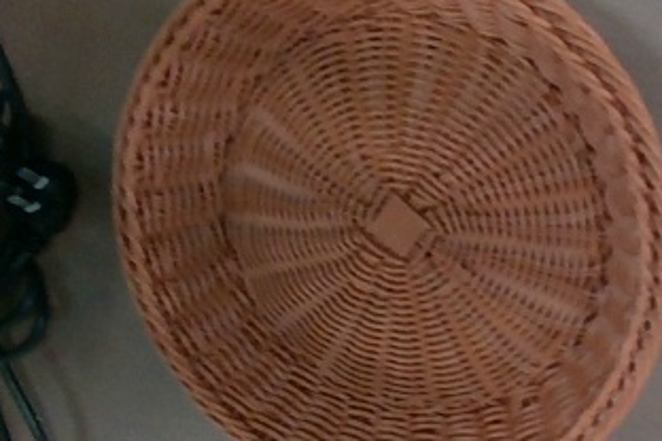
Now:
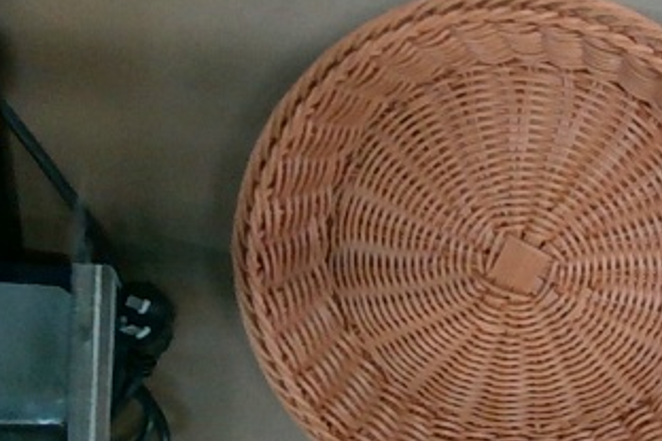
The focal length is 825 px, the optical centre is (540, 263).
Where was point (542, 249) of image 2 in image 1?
[422, 215]
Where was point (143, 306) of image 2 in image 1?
[39, 182]
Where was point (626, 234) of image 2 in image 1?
[509, 220]
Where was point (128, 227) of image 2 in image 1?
[48, 103]
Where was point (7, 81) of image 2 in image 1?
out of view
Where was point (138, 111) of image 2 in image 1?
out of view
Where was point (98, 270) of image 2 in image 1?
out of view
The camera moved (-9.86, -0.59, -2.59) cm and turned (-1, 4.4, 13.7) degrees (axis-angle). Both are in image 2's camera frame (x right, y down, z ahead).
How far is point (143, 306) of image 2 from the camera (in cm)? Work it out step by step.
Same point in image 1: (39, 182)
Lens distortion: small
Corrected for the turn = (39, 182) rotated by (1, -4.4, -13.7) degrees = (-59, 298)
Parallax in x = -59 − 143 = -202 px
Pixels from centre = -59 − 540 = -599 px
Depth = (focal length × move right − pixels from centre × move ahead) ÷ parallax = (825 × (-9.86) − (-599) × (-2.59)) ÷ (-202) = (-8134.5 − 1551.41) ÷ (-202) = -9685.91 ÷ (-202) = 48.0 cm
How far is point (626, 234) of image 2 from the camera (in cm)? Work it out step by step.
Same point in image 1: (509, 220)
Lens distortion: small
Corrected for the turn = (509, 220) rotated by (1, -4.4, -13.7) degrees = (435, 222)
Parallax in x = 435 − 626 = -191 px
Pixels from centre = 435 − 540 = -105 px
Depth = (focal length × move right − pixels from centre × move ahead) ÷ parallax = (825 × (-9.86) − (-105) × (-2.59)) ÷ (-191) = (-8134.5 − 271.95) ÷ (-191) = -8406.45 ÷ (-191) = 44.0 cm
